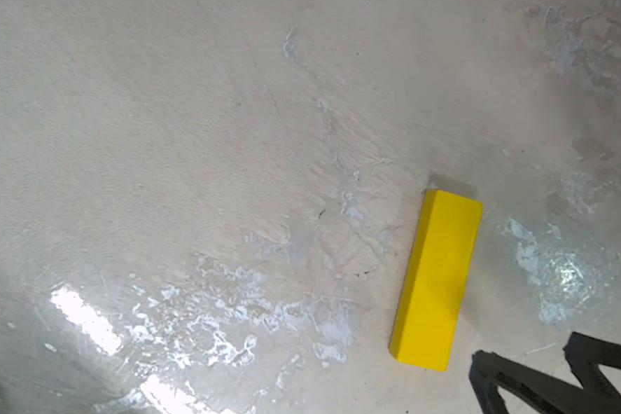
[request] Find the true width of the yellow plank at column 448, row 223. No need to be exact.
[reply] 0.03 m
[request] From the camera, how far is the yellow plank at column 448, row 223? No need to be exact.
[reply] 0.26 m
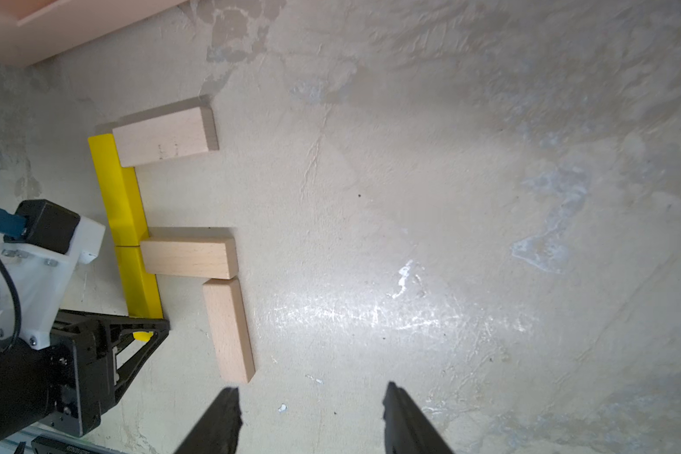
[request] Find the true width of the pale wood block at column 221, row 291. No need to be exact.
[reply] 0.03 m
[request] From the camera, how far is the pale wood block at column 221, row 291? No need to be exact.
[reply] 0.25 m
